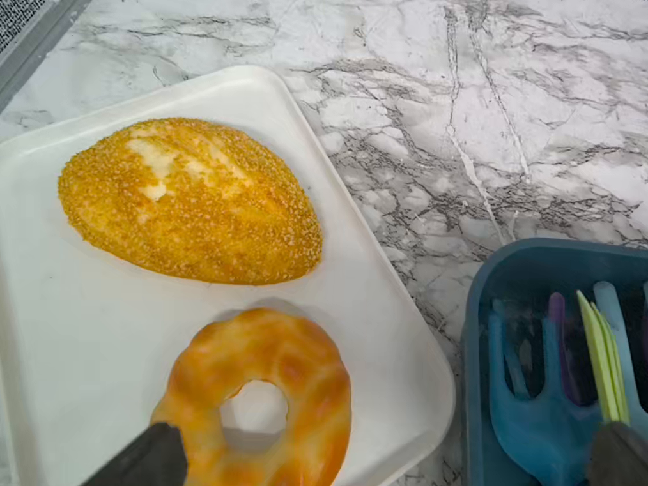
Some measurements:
Seen in the photo, is the white tray at x=94, y=324 positioned left or right of the dark teal storage box at x=533, y=267?
A: right
B: left
B: left
Would the fingertips end up beyond the white tray at x=94, y=324 if the gripper moved forward exactly 71 millimetres?
A: No
B: Yes
A: No
